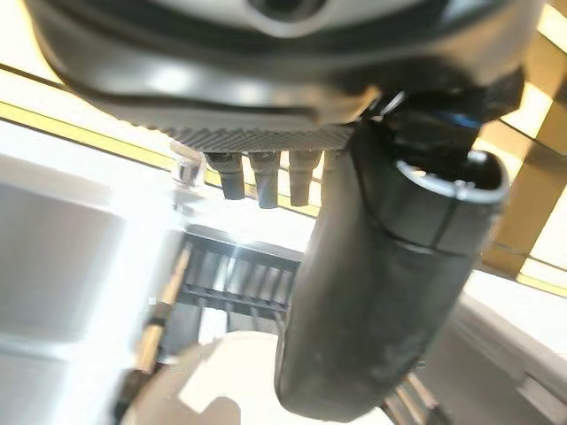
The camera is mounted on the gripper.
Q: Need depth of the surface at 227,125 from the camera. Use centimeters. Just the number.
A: 6.4
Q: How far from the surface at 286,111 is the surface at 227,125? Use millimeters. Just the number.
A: 16
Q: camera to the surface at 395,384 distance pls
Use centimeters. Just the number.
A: 8.0
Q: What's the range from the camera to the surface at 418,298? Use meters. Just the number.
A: 0.061
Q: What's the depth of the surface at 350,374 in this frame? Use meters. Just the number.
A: 0.077
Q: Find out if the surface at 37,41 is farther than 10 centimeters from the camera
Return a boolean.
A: false
